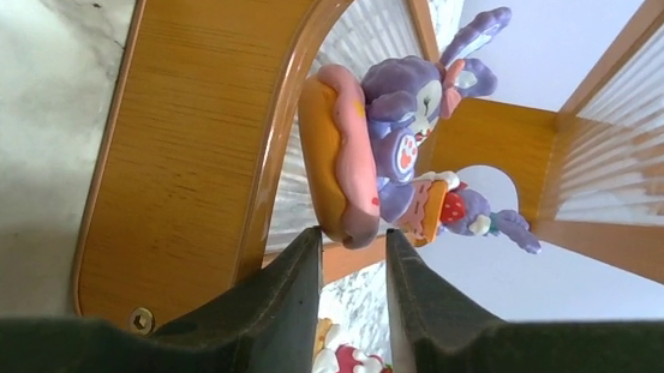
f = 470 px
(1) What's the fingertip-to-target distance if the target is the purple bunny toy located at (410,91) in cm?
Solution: 5 cm.
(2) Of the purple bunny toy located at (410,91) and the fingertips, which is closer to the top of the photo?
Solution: The purple bunny toy located at (410,91).
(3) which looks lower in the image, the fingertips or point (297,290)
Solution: Point (297,290).
